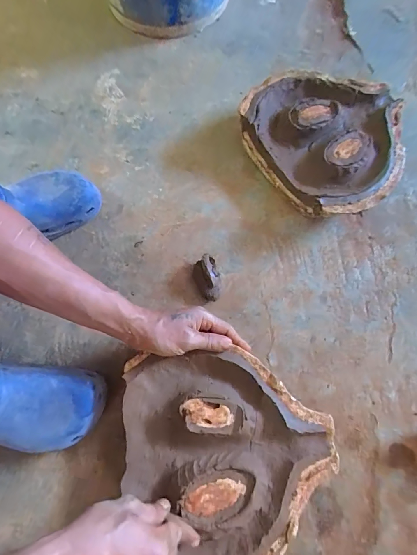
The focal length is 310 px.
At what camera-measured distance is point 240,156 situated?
54.7cm

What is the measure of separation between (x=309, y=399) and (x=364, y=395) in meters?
0.080

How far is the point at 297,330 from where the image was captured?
47.3cm

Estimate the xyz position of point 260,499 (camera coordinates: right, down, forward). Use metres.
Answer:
(0.063, 0.269, 0.370)

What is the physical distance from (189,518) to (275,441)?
134mm

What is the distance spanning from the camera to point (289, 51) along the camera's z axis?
0.617 meters

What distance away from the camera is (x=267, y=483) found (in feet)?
1.228

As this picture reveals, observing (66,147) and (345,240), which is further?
(66,147)

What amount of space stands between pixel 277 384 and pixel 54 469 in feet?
1.106

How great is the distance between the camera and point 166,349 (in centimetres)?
38.2

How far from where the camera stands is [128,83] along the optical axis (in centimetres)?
60.9

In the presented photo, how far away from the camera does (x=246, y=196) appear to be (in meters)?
0.534

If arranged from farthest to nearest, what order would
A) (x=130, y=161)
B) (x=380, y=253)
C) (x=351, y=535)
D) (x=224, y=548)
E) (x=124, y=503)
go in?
(x=130, y=161) → (x=380, y=253) → (x=351, y=535) → (x=224, y=548) → (x=124, y=503)

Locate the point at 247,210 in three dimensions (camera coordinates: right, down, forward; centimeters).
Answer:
(6.8, -11.6, 53.2)

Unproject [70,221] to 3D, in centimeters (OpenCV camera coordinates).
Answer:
(-22.8, -9.3, 50.4)

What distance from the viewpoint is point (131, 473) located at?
388 mm

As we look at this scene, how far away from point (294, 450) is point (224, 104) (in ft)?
1.982

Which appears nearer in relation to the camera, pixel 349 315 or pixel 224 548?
pixel 224 548

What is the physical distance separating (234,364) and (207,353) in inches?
1.59

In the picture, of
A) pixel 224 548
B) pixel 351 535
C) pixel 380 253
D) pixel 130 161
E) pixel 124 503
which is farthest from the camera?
pixel 130 161

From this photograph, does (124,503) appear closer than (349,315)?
Yes

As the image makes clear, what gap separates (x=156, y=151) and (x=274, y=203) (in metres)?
0.243

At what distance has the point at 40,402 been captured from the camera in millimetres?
398
